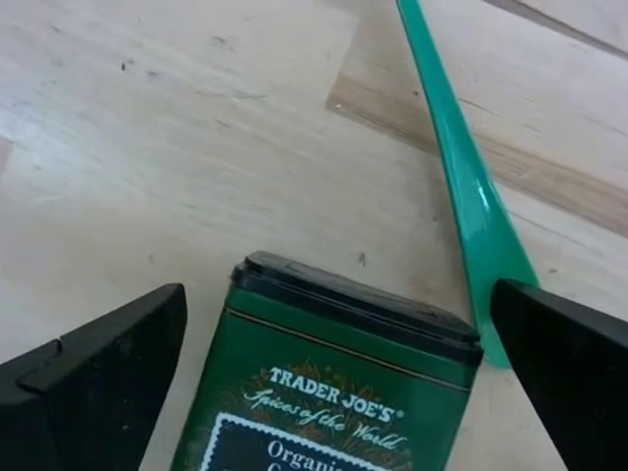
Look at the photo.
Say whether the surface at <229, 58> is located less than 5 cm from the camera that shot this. No.
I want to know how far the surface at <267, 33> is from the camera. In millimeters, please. 118 mm.
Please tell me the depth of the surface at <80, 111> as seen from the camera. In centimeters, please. 12.2 cm.
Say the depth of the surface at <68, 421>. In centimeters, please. 6.3 cm.
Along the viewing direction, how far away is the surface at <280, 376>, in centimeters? 9.2 cm.
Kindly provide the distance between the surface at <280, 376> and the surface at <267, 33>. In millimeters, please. 91 mm.
